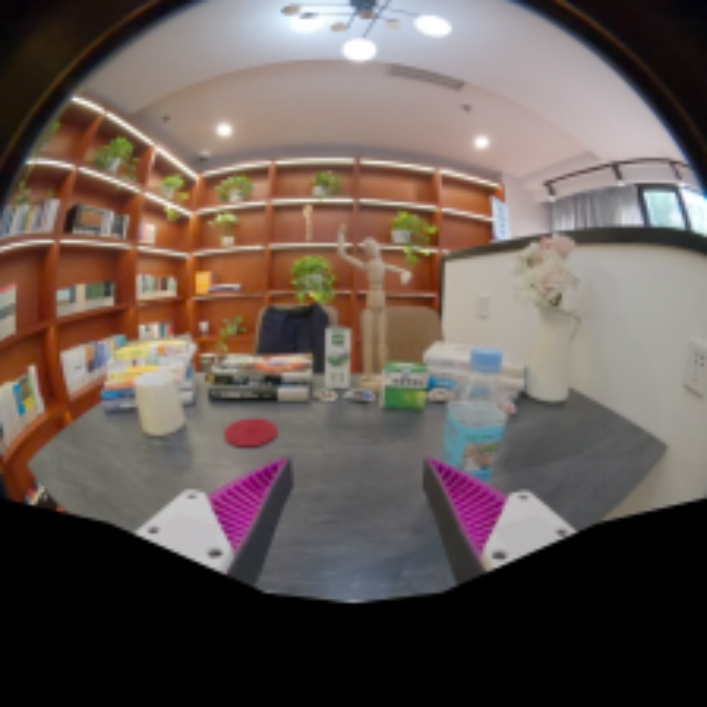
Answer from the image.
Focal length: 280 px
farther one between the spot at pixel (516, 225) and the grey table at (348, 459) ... The spot at pixel (516, 225).
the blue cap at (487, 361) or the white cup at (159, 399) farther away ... The white cup.
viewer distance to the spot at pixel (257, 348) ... 116.7 centimeters.
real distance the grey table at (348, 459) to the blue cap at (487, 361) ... 22.4 centimeters.
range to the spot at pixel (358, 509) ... 25.7 centimeters.
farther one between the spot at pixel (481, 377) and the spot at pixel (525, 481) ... The spot at pixel (525, 481).
